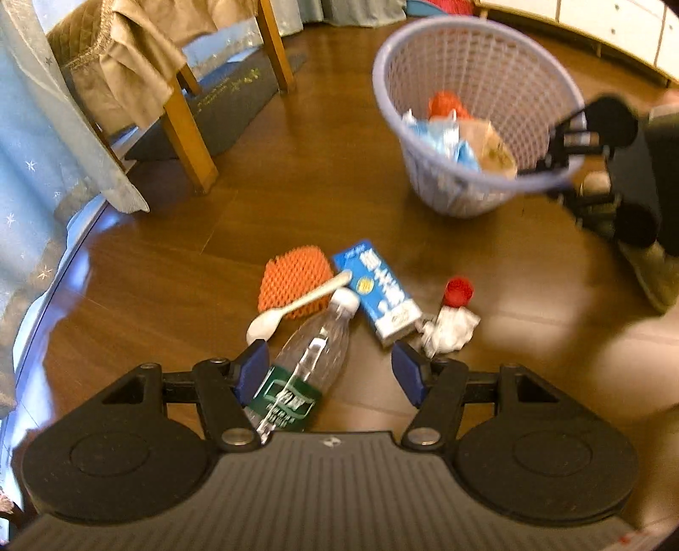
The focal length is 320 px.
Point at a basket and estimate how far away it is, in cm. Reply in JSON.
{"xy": [508, 81], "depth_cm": 31.0}
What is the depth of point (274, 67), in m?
0.66
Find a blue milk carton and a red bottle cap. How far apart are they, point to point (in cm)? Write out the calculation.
Blue milk carton: at (392, 313), depth ≈ 33.0 cm
Red bottle cap: at (458, 293), depth ≈ 36.1 cm
Offset in the image plane ≈ 9.0 cm
Depth offset = 36.1 - 33.0 = 3.1 cm
Total distance = √(offset in the image plane² + depth offset²) = √(9.0² + 3.1²) = 9.5 cm
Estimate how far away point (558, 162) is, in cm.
21.6
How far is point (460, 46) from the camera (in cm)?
30.1
